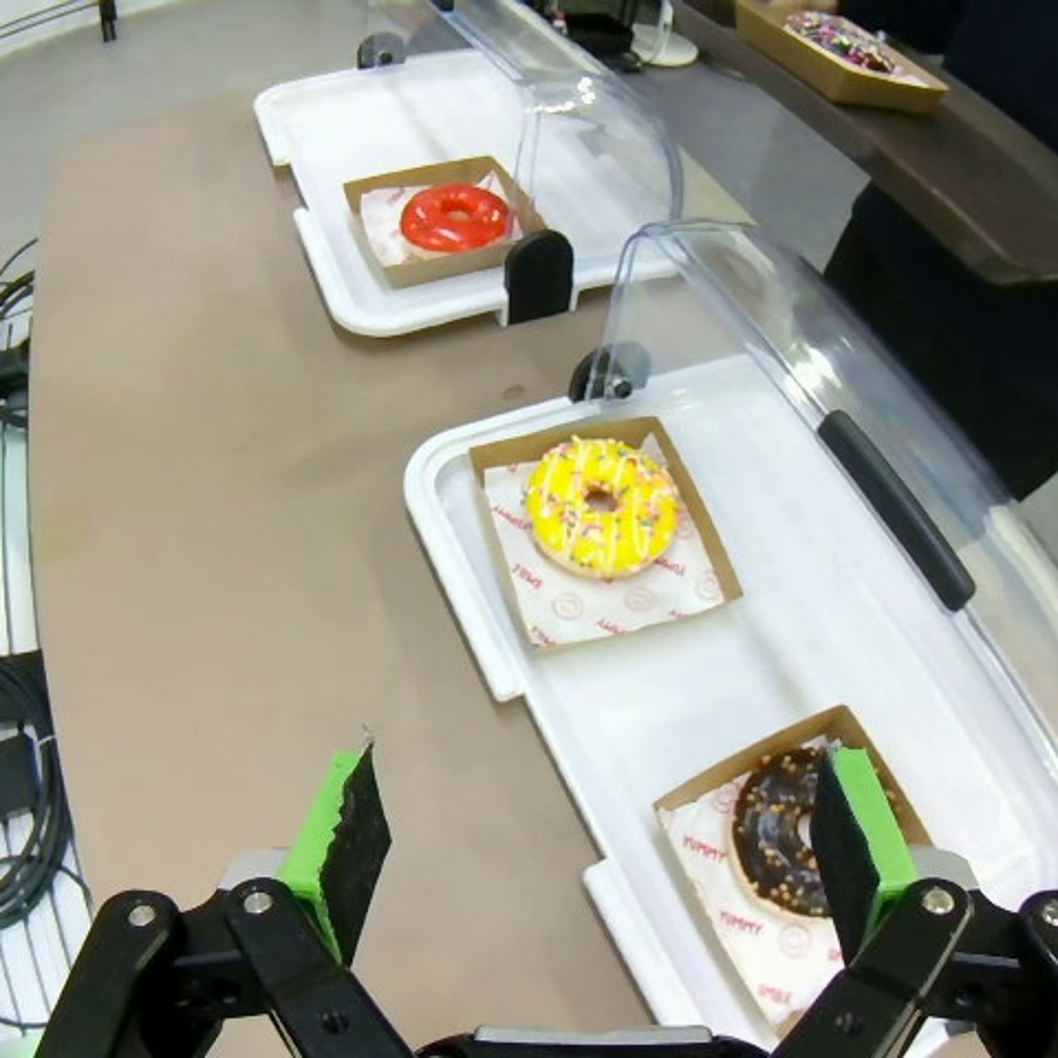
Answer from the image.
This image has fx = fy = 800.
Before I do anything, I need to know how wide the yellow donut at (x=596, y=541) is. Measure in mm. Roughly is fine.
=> 92
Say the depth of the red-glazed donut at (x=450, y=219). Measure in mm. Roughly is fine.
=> 610
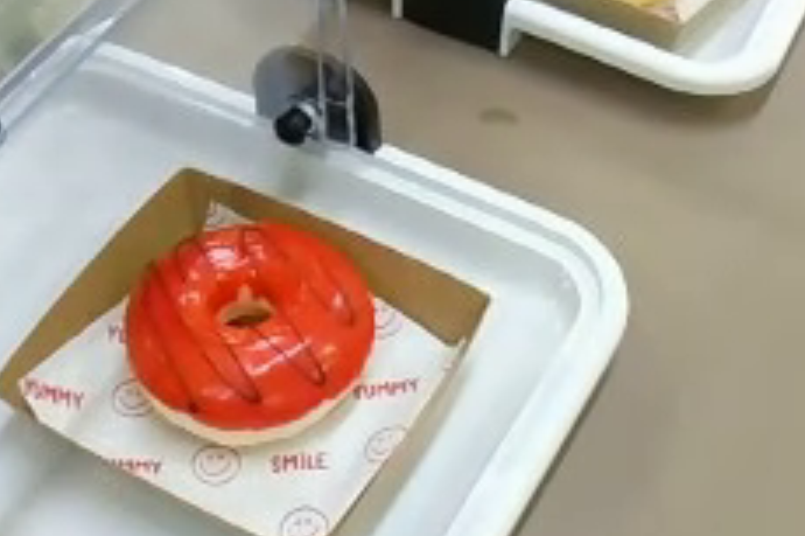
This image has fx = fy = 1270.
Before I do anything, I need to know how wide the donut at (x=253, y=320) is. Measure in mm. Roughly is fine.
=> 90
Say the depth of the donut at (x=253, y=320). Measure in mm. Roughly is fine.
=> 472
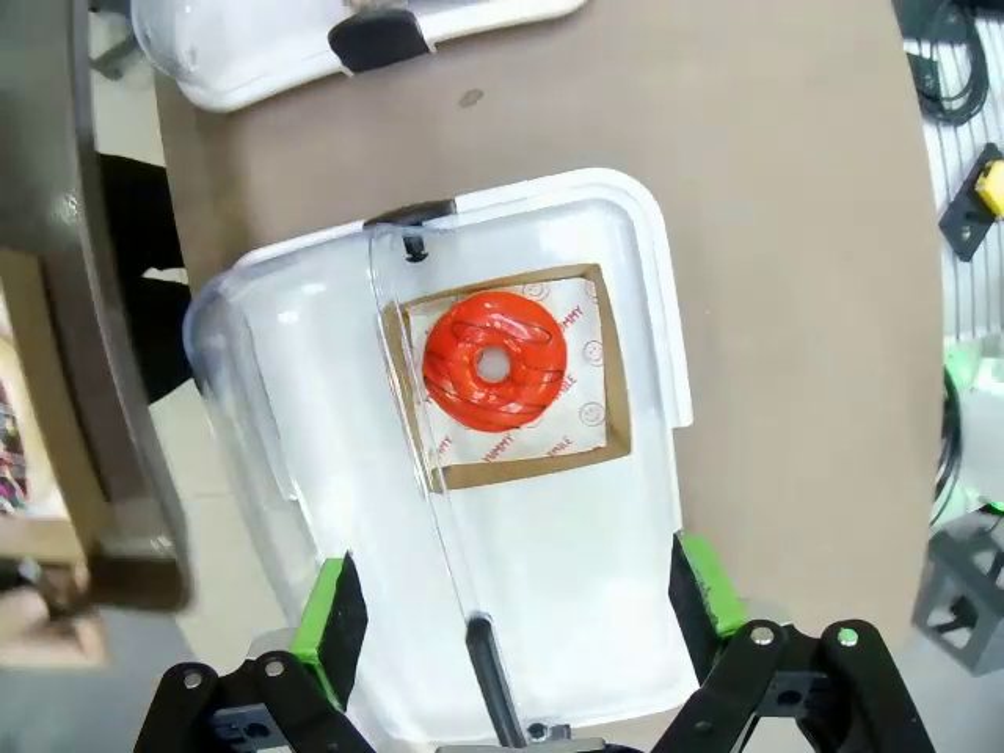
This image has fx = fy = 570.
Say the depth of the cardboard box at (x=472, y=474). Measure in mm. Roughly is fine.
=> 389
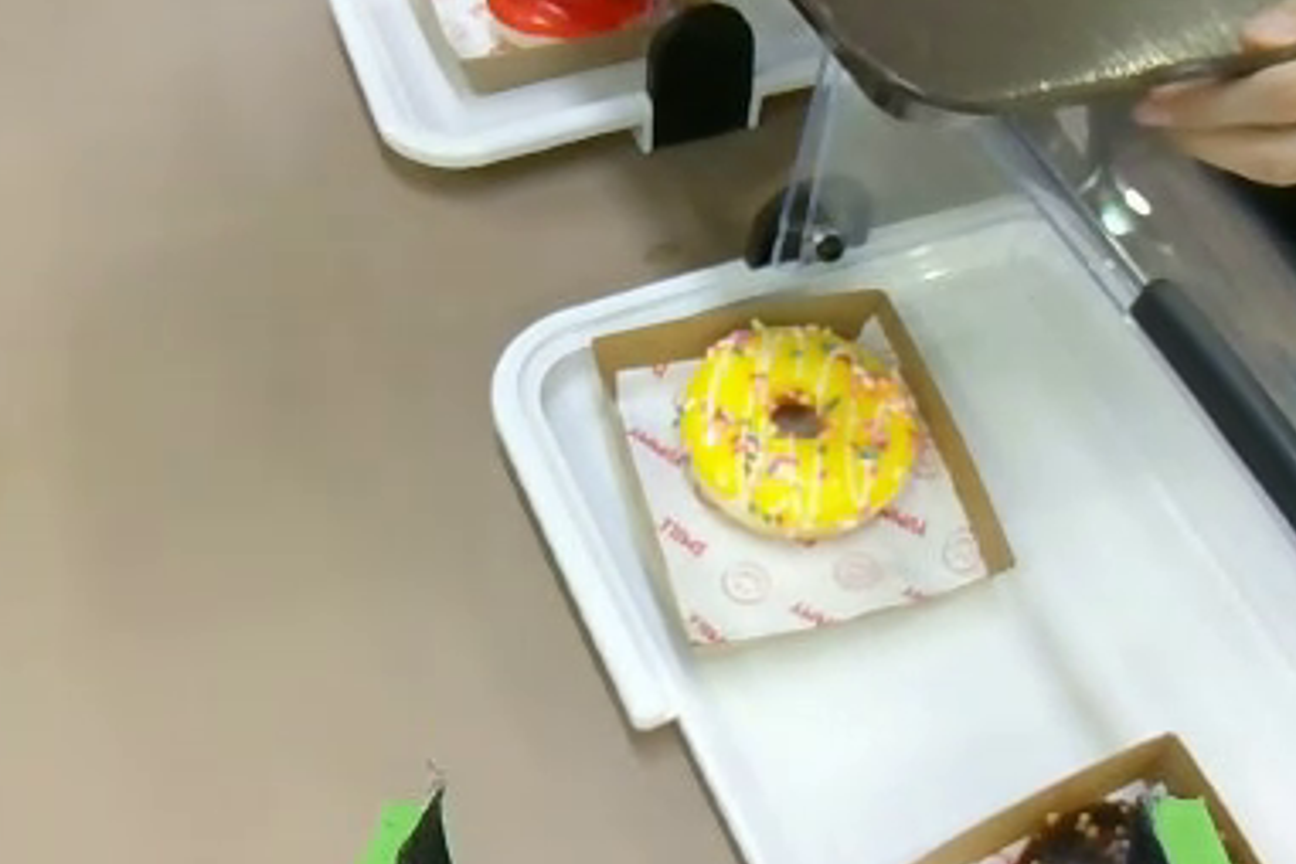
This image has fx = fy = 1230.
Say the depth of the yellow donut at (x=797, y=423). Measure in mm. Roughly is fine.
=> 479
